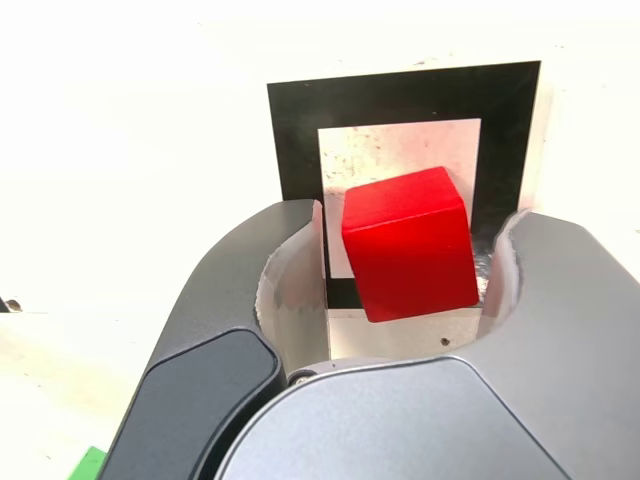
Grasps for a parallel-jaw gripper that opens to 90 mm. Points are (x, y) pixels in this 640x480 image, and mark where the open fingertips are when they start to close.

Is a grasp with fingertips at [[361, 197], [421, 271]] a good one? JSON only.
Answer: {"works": false, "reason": "too_narrow"}

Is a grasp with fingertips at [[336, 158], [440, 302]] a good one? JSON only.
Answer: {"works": true}

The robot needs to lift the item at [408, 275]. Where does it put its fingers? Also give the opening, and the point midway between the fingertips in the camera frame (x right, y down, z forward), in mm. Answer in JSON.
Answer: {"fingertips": [[331, 247], [487, 215]], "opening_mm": 64, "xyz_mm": [36, -3, 160]}

